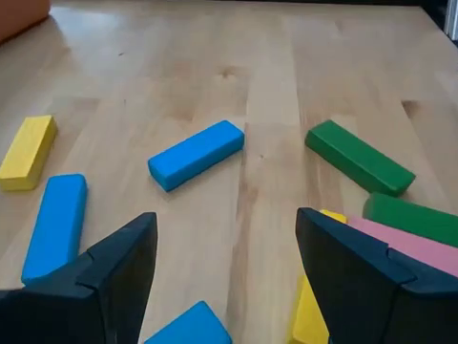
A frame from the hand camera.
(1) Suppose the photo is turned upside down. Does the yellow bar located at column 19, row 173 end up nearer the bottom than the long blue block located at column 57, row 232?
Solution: yes
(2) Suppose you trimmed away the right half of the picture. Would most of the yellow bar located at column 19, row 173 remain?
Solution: yes
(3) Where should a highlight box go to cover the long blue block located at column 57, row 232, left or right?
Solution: left
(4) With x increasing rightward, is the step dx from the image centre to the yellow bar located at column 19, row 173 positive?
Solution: no
